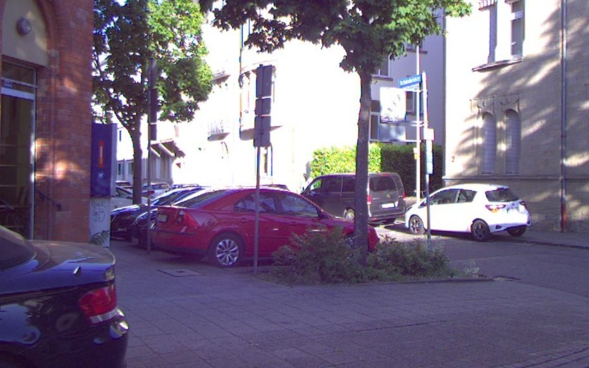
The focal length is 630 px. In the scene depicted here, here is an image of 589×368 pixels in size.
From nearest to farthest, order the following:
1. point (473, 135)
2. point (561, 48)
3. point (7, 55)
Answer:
point (7, 55) → point (561, 48) → point (473, 135)

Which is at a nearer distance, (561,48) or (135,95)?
(561,48)

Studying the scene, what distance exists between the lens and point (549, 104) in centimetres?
1947

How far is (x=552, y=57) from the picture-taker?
19.4 metres

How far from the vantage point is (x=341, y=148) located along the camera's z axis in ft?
98.6

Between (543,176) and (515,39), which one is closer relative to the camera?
(543,176)

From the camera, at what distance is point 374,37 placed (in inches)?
422

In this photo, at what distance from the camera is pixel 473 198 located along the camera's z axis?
1780cm

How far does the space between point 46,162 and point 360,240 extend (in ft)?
17.1

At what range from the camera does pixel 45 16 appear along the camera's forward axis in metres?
8.11

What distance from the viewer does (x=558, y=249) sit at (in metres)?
14.7

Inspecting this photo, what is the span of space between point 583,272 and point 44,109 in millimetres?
9363

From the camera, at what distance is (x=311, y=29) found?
10134mm

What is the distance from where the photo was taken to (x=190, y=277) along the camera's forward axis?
902cm

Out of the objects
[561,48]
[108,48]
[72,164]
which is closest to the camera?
[72,164]

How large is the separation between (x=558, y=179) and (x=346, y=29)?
12.1 meters

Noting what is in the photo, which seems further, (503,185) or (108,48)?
(108,48)

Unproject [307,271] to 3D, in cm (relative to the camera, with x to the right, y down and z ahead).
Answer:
(21, 134, 1011)

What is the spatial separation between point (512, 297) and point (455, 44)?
15.7 meters

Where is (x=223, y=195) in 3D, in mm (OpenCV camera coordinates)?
(-1275, 202, 11240)

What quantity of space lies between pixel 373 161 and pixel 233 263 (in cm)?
2123

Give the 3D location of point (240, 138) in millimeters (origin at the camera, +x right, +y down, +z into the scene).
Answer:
(-3207, -2591, 36962)

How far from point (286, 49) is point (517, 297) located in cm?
2562
